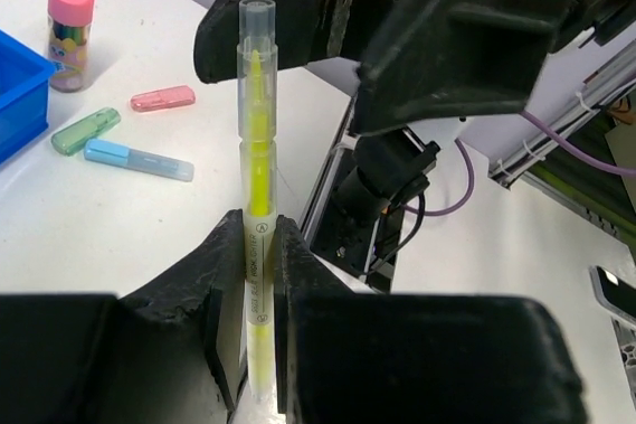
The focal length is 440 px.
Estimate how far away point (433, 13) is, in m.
0.088
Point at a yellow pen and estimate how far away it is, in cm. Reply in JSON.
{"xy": [257, 48], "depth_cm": 10.3}
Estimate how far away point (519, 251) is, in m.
0.689
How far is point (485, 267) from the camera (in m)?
0.631
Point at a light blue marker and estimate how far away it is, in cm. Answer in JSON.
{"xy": [105, 152], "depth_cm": 46.3}
